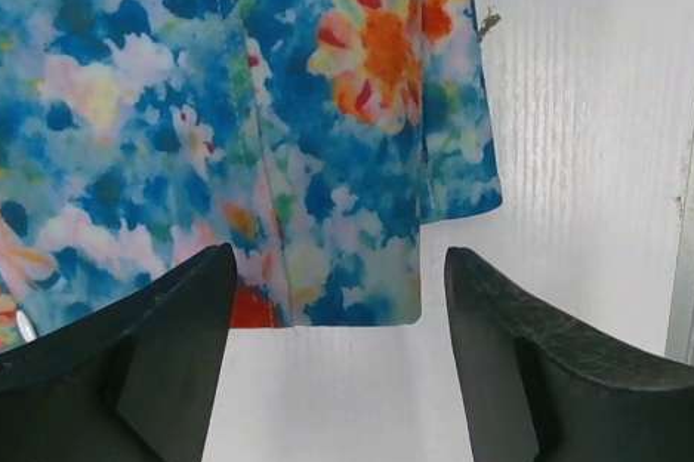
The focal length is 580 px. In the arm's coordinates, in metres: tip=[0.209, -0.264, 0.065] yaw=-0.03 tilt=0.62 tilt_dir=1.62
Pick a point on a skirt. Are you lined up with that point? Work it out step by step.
Skirt: pixel (253, 96)
Where the gripper would land, going straight down: (340, 245)
Error right in the image ≈ -0.025 m
Error up in the image ≈ 0.038 m
Image right, in the arm's axes = (cos(yaw), sin(yaw)) = (cos(-0.03), sin(-0.03)) = (1.000, -0.030)
Image up, in the arm's axes = (-sin(yaw), cos(yaw)) = (0.030, 1.000)
Move = error right · image right + error up · image up = -0.025 · (1.000, -0.030) + 0.038 · (0.030, 1.000) = (-0.024, 0.039) m
New position = tip + move = (0.209, -0.264) + (-0.024, 0.039) = (0.185, -0.225) m
Distance to move = √((-0.024)² + 0.039²) = 0.046 m
Lined up (within 0.02 m)? 0.046 ≥ 0.02, so no
